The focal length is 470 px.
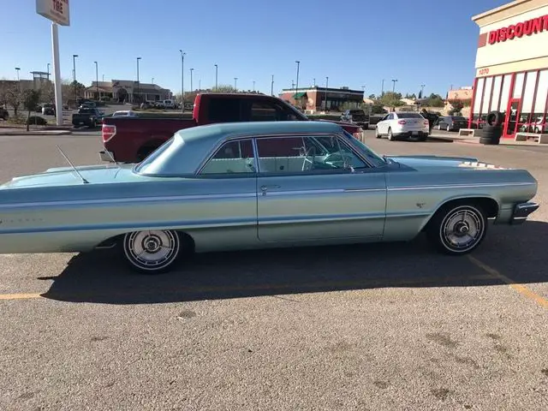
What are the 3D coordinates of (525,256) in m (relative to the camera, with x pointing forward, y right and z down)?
(5.23, 2.78, 0.56)

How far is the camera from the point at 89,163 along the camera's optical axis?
44.2 feet

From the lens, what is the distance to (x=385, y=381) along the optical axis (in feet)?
9.44

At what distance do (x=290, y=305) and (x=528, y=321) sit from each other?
6.11ft

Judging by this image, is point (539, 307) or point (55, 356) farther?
point (539, 307)

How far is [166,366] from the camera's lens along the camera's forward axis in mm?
3051

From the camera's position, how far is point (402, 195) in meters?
4.76

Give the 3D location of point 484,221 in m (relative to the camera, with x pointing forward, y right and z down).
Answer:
(5.10, 2.27, 0.17)

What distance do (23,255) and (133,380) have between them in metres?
3.13

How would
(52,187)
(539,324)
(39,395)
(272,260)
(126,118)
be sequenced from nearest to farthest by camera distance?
1. (39,395)
2. (539,324)
3. (52,187)
4. (272,260)
5. (126,118)

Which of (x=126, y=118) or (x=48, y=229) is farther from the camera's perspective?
(x=126, y=118)

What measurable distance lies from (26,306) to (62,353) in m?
0.96

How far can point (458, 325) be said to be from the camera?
3.59 m

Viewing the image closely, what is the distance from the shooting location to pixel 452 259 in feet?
16.5

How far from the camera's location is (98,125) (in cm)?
4003

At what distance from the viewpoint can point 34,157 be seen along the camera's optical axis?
586 inches

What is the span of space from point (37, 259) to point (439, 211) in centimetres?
438

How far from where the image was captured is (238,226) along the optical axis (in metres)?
4.50

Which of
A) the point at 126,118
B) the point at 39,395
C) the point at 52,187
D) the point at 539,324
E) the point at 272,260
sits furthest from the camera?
the point at 126,118

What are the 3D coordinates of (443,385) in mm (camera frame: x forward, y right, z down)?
(2842, 1023, 1085)

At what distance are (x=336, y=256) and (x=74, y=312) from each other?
2.67 meters

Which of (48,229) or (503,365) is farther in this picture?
(48,229)

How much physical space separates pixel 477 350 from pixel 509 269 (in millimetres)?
1904
